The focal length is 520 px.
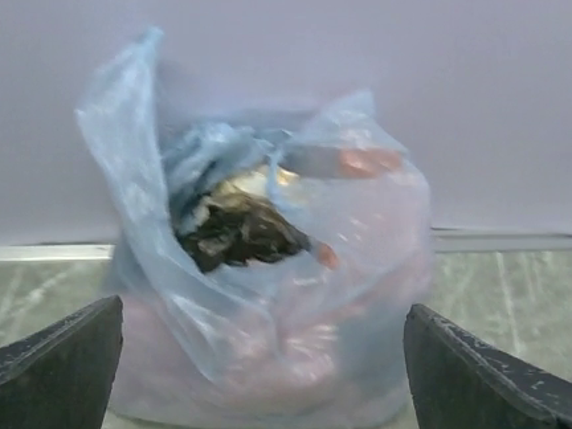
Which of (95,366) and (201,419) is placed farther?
(201,419)

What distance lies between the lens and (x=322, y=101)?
0.526 metres

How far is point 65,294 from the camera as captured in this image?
58.5cm

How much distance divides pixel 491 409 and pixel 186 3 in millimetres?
404

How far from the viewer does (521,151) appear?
656mm

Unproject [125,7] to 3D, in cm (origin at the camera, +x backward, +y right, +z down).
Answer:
(-41.1, -12.5, -16.1)

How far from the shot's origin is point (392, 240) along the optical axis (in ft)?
1.390

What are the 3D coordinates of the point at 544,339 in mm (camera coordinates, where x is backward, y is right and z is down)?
(-705, 358, 173)

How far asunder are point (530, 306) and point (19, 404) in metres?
0.765

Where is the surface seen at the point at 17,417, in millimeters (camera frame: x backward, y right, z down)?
(-88, -47, 36)

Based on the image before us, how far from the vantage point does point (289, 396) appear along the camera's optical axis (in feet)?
1.237

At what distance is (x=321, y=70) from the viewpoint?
0.500 meters

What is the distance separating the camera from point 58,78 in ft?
1.474

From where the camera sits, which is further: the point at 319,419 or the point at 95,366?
the point at 319,419

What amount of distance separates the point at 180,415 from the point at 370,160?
28.4cm

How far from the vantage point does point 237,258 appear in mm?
449

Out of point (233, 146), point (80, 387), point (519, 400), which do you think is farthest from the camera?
point (233, 146)

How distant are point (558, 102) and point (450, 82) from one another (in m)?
0.149

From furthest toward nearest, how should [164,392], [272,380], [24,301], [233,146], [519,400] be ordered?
1. [24,301]
2. [233,146]
3. [164,392]
4. [272,380]
5. [519,400]

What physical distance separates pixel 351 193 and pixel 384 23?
15.5 centimetres

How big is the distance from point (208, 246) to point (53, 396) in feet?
1.140

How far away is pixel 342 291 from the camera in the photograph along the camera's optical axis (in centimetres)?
39.0

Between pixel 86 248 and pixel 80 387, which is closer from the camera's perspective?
pixel 80 387
